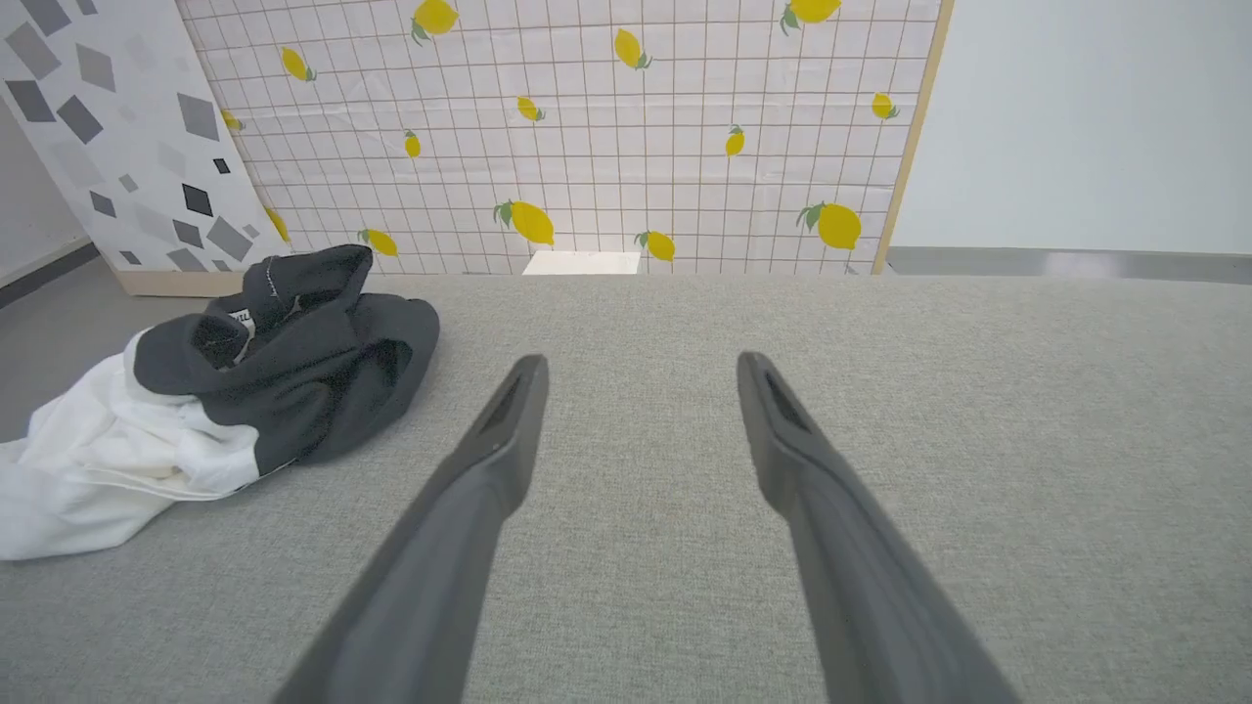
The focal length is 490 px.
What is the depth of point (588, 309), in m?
0.400
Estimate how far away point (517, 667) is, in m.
0.191
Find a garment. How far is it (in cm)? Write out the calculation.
Position in the image: (244, 390)
Endpoints: (171, 319), (239, 489)
Span in the image = √((239 − 171)² + (489 − 319)²) = 183 px
True span ≈ 10.3 cm
Distance from the camera = focal length × true span / span in the image = 490 × 10.3 / 183 = 27.6 cm
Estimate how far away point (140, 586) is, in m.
0.227
